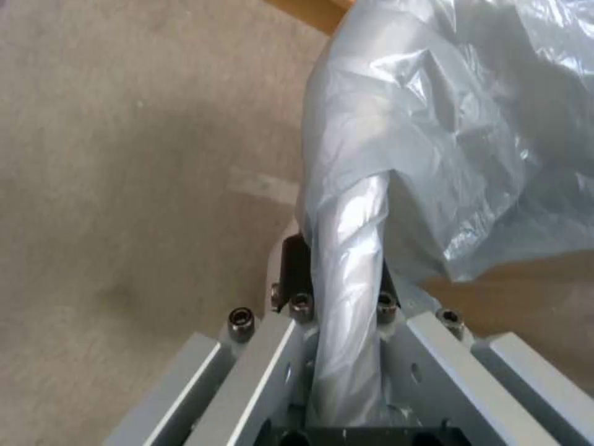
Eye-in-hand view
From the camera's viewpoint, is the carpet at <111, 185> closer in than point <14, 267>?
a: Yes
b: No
b
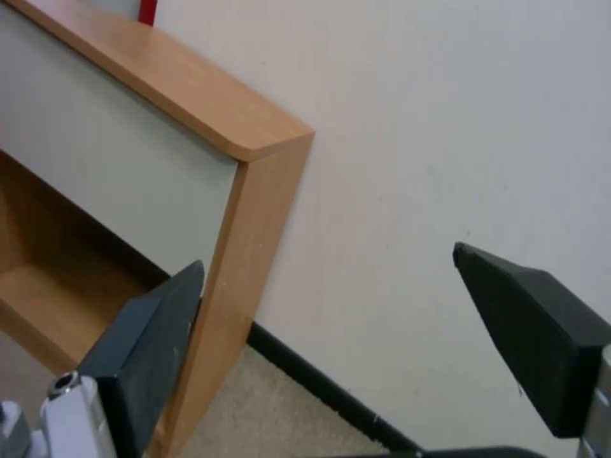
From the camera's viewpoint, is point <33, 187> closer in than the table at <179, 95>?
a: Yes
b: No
b
